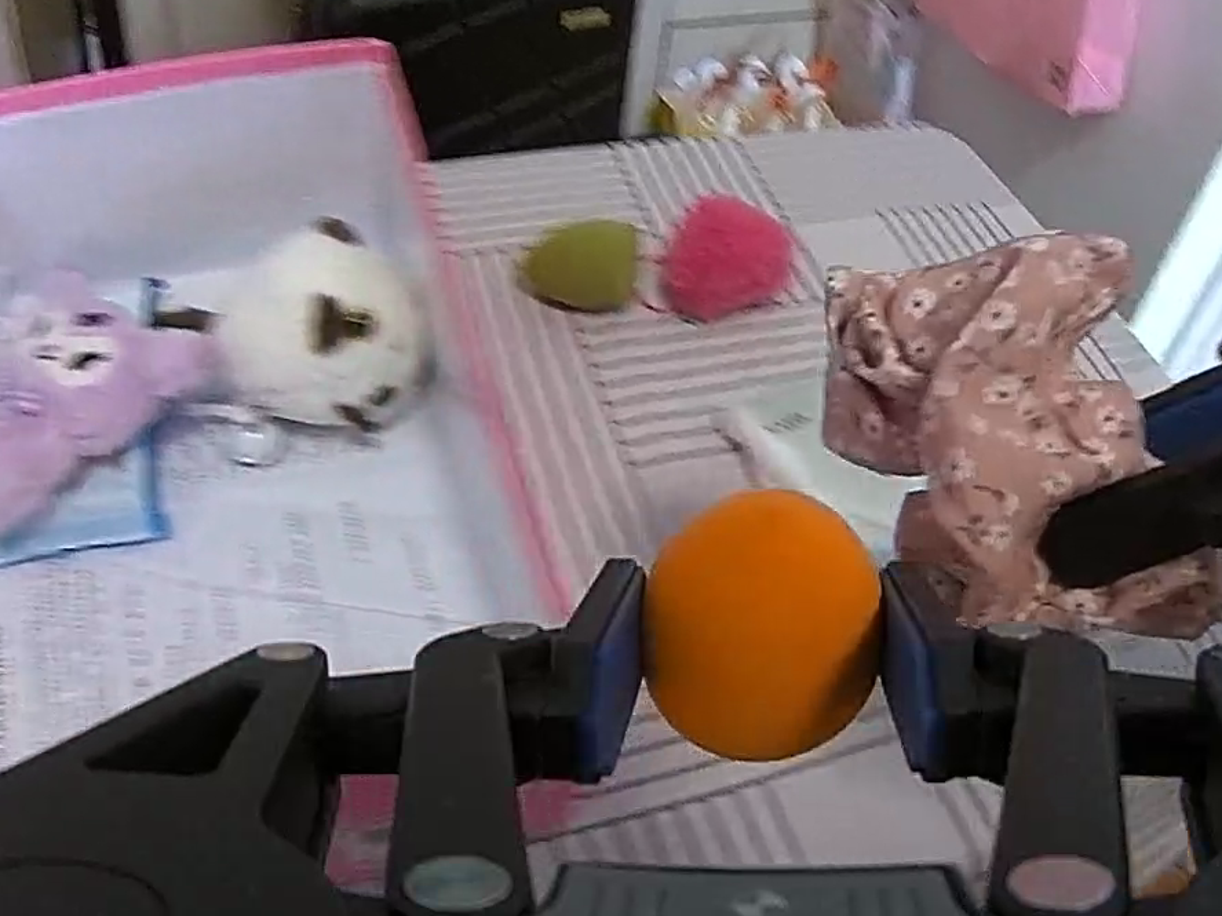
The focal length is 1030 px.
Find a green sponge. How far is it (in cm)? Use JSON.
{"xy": [582, 263], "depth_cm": 43.5}
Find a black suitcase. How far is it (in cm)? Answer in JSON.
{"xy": [471, 28], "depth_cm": 95.7}
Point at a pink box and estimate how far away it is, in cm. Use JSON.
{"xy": [482, 380], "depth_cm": 27.0}
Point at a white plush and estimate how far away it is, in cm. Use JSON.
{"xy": [335, 325], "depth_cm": 32.7}
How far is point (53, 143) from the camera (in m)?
0.337
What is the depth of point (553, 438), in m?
0.400
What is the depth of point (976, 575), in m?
0.175
